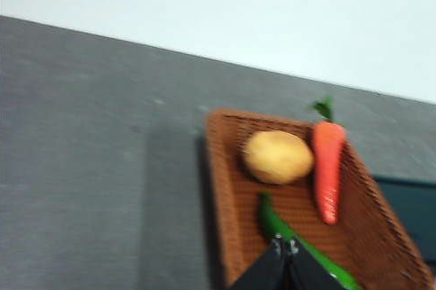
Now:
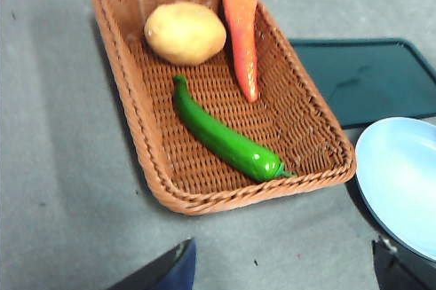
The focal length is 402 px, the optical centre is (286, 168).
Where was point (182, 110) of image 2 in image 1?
[264, 221]
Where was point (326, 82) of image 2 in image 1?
[401, 217]
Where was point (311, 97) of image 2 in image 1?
[392, 226]
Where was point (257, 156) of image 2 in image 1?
[333, 275]
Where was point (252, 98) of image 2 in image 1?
[331, 221]
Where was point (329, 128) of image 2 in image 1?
[410, 258]
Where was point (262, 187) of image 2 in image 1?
out of view
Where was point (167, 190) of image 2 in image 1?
out of view
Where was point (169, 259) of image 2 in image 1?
on the gripper
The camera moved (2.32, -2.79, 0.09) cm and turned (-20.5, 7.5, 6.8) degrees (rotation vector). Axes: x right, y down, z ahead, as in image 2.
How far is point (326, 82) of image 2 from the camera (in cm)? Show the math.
In image 1: (401, 217)
Lens distortion: small
Without the rotation = (401, 217) rotated by (20.5, -7.5, -6.8) degrees = (344, 61)
Shift in y = 61 − 82 = -21 px
Pixels from centre = 61 − 168 = -107 px
Depth = (focal length × move down − pixels from centre × move ahead) / shift = (402 × (-2.79) − (-107) × 0.09) / (-21) = (-1121.58 − (-9.63)) / (-21) = -1111.95 / (-21) = 53.0 cm
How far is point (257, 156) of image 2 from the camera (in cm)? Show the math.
In image 1: (333, 275)
Lens distortion: small
Without the rotation = (333, 275) rotated by (20.5, -7.5, -6.8) degrees = (283, 126)
Shift in y = 126 − 156 = -30 px
Pixels from centre = 126 − 168 = -42 px
Depth = (focal length × move down − pixels from centre × move ahead) / shift = (402 × (-2.79) − (-42) × 0.09) / (-30) = (-1121.58 − (-3.78)) / (-30) = -1117.8 / (-30) = 37.3 cm
